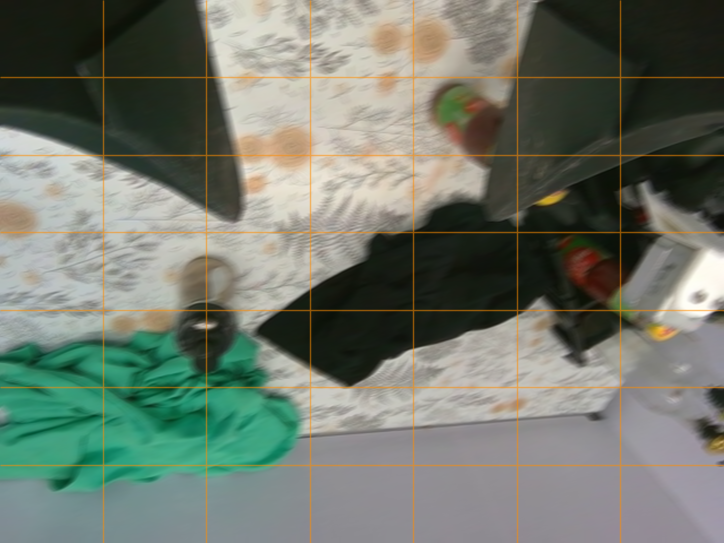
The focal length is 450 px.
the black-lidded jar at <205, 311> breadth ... 0.060 m
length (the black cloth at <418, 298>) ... 0.360 m
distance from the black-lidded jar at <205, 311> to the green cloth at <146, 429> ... 0.189 m
